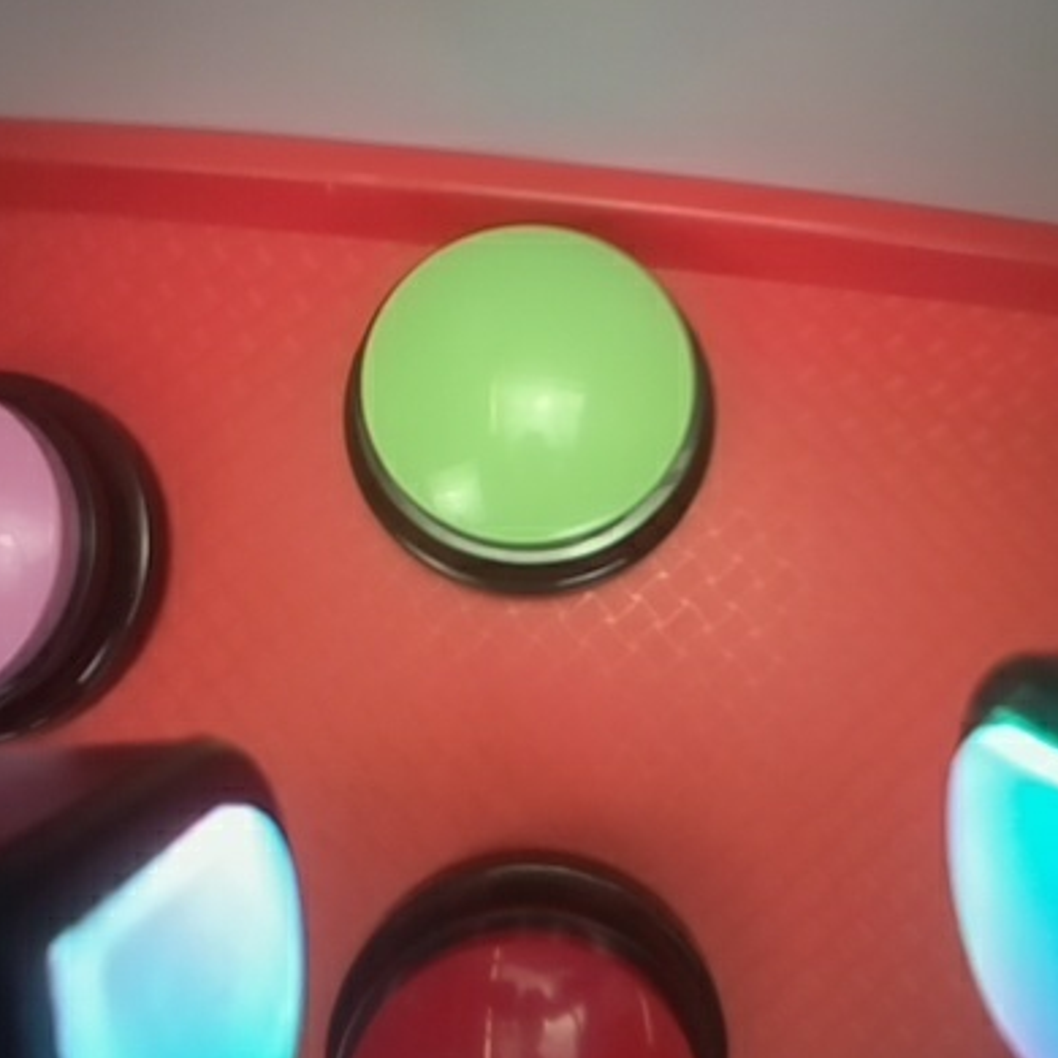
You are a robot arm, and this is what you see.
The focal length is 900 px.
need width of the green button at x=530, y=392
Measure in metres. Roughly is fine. 0.07 metres
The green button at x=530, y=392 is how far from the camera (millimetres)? 198 millimetres
